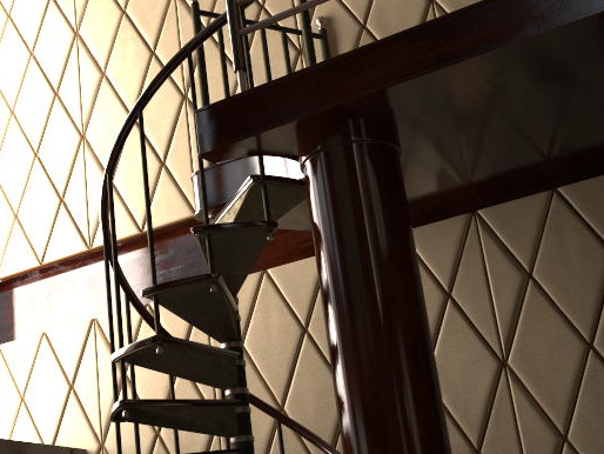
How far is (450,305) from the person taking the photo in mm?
3972

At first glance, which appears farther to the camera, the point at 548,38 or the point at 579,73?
the point at 579,73

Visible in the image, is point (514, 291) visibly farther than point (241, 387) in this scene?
Yes

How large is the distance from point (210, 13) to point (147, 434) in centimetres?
180

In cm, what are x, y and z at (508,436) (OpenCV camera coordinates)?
(72, 74, 376)

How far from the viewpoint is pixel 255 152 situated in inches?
134

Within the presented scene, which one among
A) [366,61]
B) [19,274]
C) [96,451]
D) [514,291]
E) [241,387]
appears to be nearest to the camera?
[366,61]

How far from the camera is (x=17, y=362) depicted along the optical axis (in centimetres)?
488

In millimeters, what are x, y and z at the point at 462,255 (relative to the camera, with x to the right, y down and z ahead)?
(597, 109, 4009)

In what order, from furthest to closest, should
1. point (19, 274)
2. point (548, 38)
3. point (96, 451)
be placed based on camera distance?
1. point (19, 274)
2. point (96, 451)
3. point (548, 38)

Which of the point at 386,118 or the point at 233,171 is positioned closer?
the point at 386,118

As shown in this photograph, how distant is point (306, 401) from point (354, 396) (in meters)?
1.13

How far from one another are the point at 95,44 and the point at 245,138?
215 centimetres

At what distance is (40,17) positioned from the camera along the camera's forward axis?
5.41m

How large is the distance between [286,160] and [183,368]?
0.82 meters

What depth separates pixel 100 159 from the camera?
4.96 meters

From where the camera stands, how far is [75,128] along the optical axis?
509cm

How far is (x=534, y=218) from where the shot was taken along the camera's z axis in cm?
391

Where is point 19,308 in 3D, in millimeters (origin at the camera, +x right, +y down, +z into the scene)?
(-1410, 409, 5094)

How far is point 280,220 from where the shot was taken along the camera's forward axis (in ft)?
13.2

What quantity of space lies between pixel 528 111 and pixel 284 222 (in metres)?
1.08

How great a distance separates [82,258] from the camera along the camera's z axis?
16.2 feet

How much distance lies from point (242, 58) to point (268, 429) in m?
1.56
